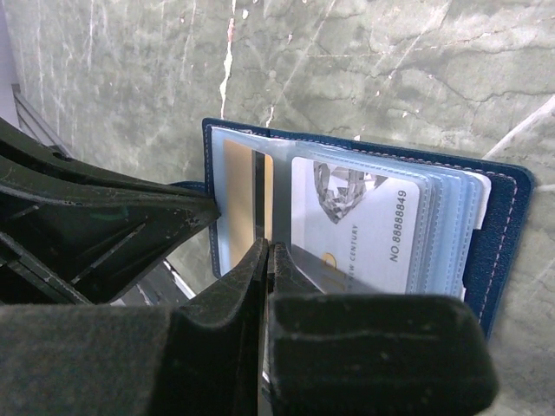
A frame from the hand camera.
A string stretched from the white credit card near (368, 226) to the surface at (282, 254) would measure 3.3 cm.
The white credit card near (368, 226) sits 12.2 cm from the camera.
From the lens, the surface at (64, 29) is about 32.2 cm away.
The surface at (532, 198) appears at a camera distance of 9.5 cm.
